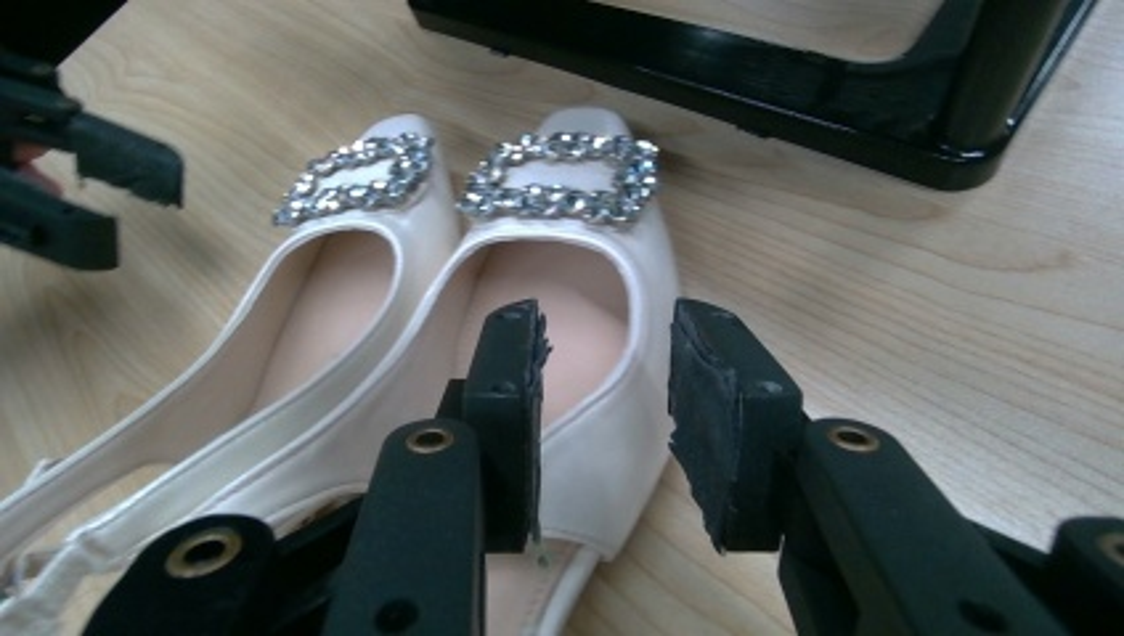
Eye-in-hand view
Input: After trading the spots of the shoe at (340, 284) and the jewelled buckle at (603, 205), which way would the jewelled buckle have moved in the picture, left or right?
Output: left
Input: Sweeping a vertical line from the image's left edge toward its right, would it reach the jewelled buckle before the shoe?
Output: no
